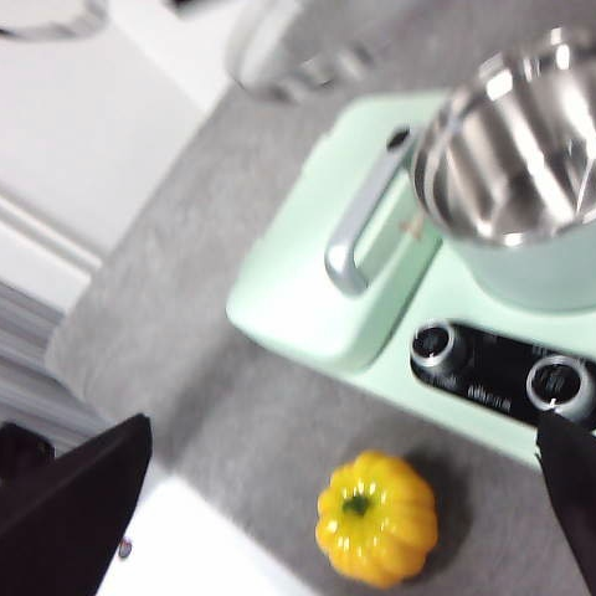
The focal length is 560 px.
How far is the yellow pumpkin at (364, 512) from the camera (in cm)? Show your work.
Physical span ~ 8.1 cm
Edges: (323, 491), (431, 548)
Span in pixels = sqrt((431 - 323)**2 + (548 - 491)**2) = 122 px
Distance = focal length * physical span / span in pixels = 560 * 8.1 / 122 = 37.2 cm
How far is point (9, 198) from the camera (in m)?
1.30
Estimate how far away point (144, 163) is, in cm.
151.8
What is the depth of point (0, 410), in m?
1.33
